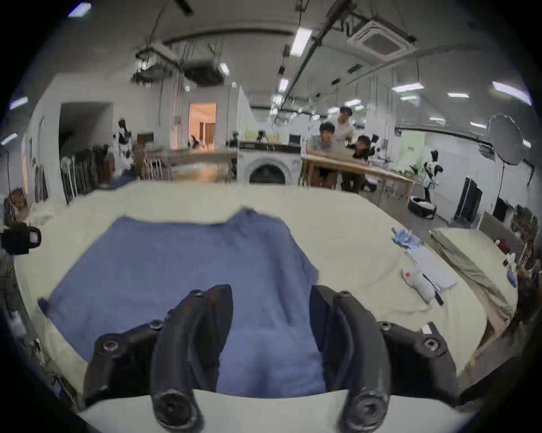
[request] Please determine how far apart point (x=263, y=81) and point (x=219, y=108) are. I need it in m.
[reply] 3.01
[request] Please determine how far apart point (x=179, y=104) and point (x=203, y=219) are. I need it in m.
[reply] 6.79
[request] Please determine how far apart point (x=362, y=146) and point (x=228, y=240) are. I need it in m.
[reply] 2.36
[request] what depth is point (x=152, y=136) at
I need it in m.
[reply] 4.07
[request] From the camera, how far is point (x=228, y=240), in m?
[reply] 0.41
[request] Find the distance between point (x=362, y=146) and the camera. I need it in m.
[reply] 1.95
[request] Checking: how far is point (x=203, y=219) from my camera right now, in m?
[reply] 0.52
